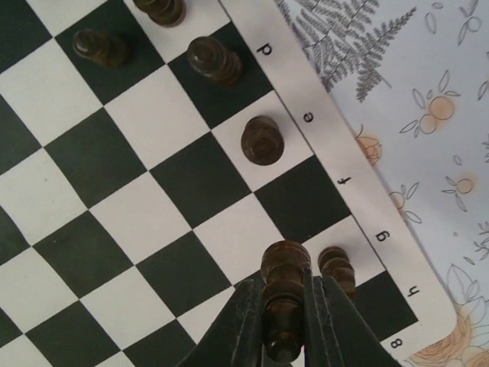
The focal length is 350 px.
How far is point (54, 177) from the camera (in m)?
0.174
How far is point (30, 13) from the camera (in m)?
0.159
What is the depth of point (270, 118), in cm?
17.1
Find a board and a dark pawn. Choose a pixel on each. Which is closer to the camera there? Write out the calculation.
Board: at (110, 215), depth ≈ 17.8 cm
Dark pawn: at (214, 60), depth ≈ 12.2 cm
Comparison: 12.2 < 17.8
Closer to the camera: dark pawn
